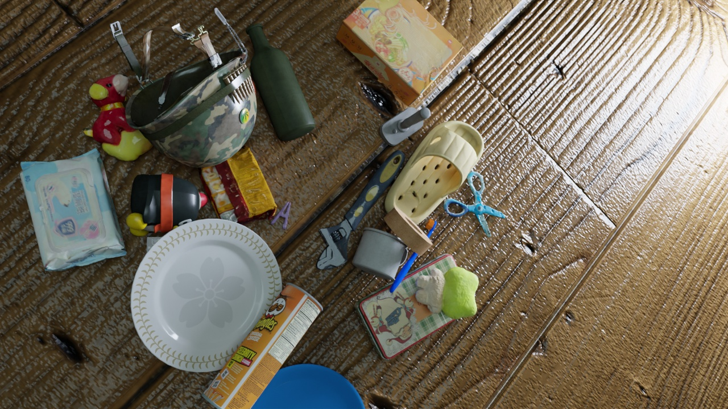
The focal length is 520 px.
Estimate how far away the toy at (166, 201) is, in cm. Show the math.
Endpoints: (130, 202), (207, 202)
Actual span ≈ 12.2 cm
Apparent span = 207 - 130 = 77 px
Depth = focal length × actual span / apparent span = 520 × 12.2 / 77 = 82.4 cm
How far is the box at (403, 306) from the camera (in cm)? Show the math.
Endpoints: (368, 332), (476, 275)
Actual span ≈ 22.2 cm
Apparent span = √((476 - 368)² + (332 - 275)²) = 122 px
Depth = focal length × actual span / apparent span = 520 × 22.2 / 122 = 94.6 cm
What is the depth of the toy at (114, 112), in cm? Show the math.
Endpoints: (101, 78), (130, 161)
Actual span ≈ 14.2 cm
Apparent span = √((130 - 101)² + (161 - 78)²) = 88 px
Depth = focal length × actual span / apparent span = 520 × 14.2 / 88 = 83.9 cm
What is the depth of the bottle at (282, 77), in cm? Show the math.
Endpoints: (251, 24), (299, 137)
Actual span ≈ 21.7 cm
Apparent span = √((299 - 251)² + (137 - 24)²) = 123 px
Depth = focal length × actual span / apparent span = 520 × 21.7 / 123 = 91.7 cm
